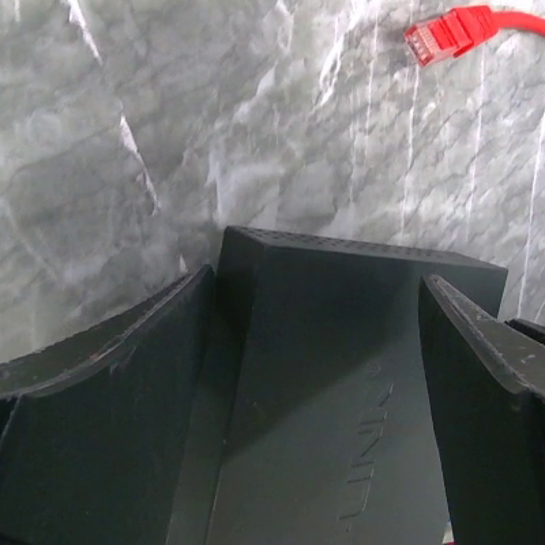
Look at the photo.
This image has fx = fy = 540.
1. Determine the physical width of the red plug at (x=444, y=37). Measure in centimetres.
Approx. 1.5 centimetres.
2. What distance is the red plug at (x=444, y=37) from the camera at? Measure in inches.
Approx. 6.9 inches.
